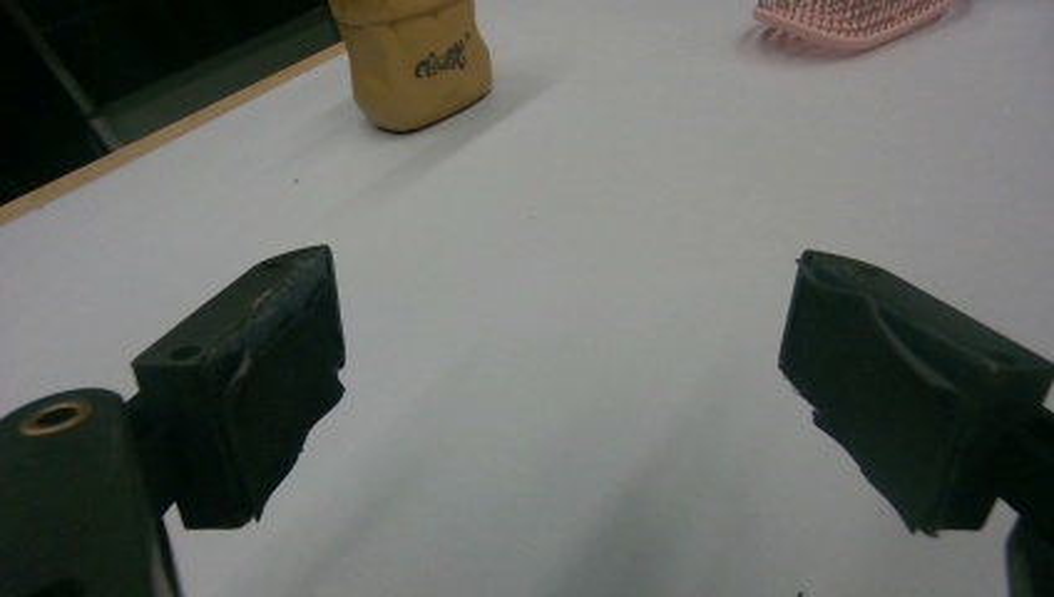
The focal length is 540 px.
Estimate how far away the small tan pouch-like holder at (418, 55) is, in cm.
29.9
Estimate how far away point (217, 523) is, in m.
0.072
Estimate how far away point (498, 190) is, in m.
0.257
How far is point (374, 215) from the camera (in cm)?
26.0
